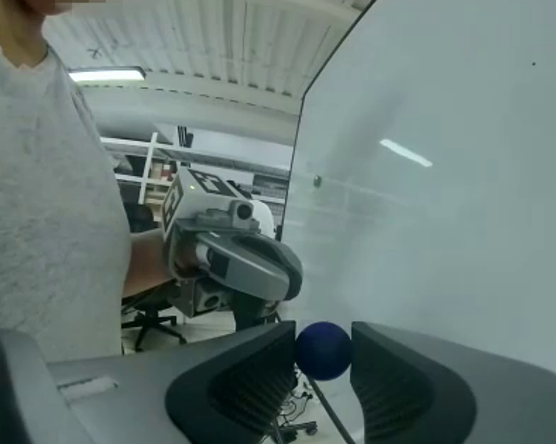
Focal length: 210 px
<question>Can you tell how far the small blue ball-shaped magnet at (323, 348) is from the camera? No need to be exact.</question>
<answer>0.10 m</answer>
<question>Can you tell how far the surface at (525, 183) is from the camera? No need to be exact.</question>
<answer>0.09 m</answer>
<question>Can you tell how far the surface at (378, 35) is from the camera? No need to be exact.</question>
<answer>0.32 m</answer>
<question>Can you tell how far the surface at (247, 179) is from the camera? No need to be exact.</question>
<answer>3.15 m</answer>
<question>Can you tell how far the surface at (469, 261) is from the camera? No need to be exact.</question>
<answer>0.13 m</answer>
<question>Can you tell how far the surface at (363, 199) is from the camera? No need to be exact.</question>
<answer>0.31 m</answer>
<question>The surface at (133, 165) closer than 2 m to the lens?</question>
<answer>Nope</answer>
<question>Along the viewing direction, how far away is the surface at (305, 58)? No need to be exact.</question>
<answer>1.99 m</answer>
